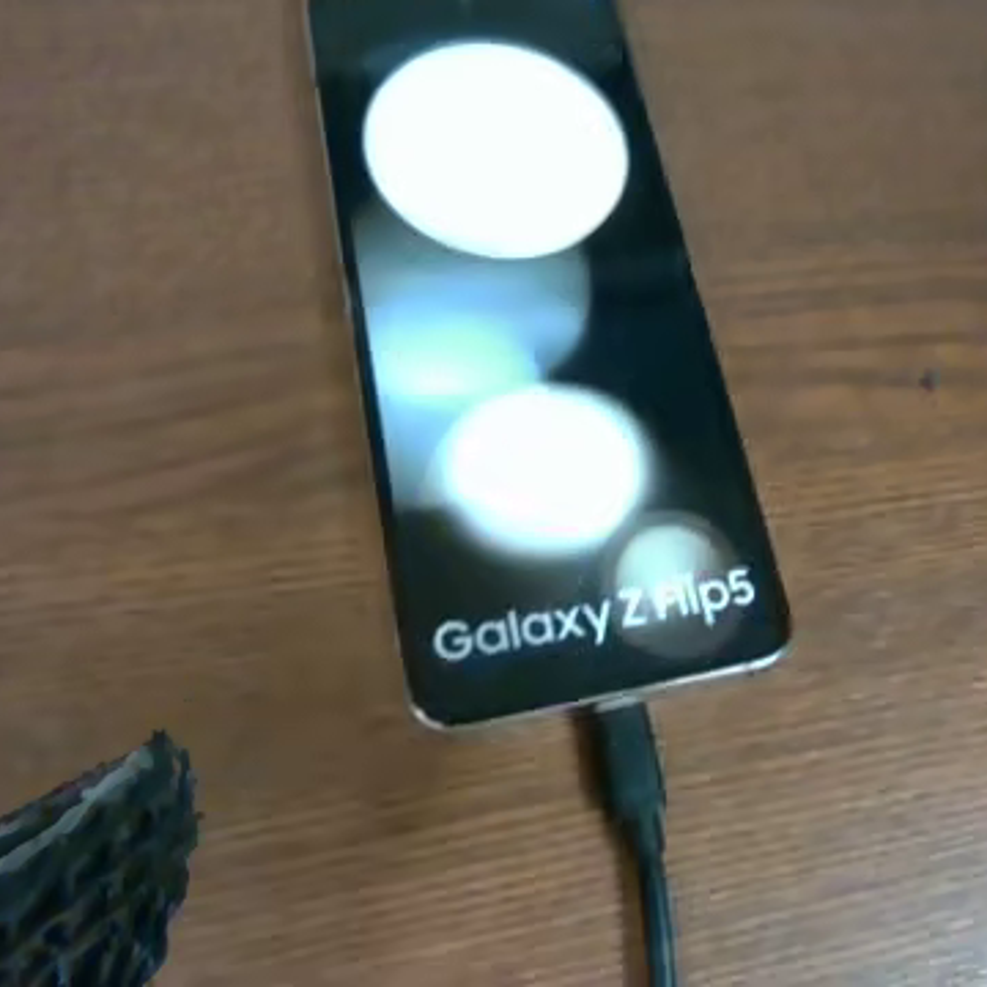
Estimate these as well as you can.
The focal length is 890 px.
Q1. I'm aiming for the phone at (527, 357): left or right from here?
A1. Left.

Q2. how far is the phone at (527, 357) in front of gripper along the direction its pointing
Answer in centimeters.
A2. 9.8 centimeters.

